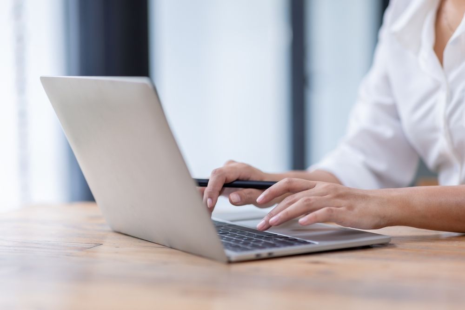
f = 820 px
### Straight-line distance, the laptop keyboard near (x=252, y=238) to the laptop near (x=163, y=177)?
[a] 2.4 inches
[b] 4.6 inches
[b] 4.6 inches

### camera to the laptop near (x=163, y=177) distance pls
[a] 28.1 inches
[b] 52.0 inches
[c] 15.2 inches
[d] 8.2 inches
[a] 28.1 inches

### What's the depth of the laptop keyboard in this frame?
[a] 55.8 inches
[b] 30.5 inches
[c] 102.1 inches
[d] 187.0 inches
[b] 30.5 inches

